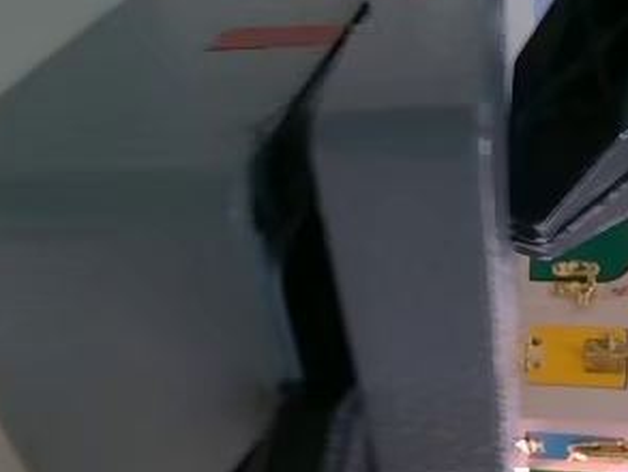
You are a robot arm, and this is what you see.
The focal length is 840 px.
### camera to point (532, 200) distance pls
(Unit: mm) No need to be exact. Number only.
115

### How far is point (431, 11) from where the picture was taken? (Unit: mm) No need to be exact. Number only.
96

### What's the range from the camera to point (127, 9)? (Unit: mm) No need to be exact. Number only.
135

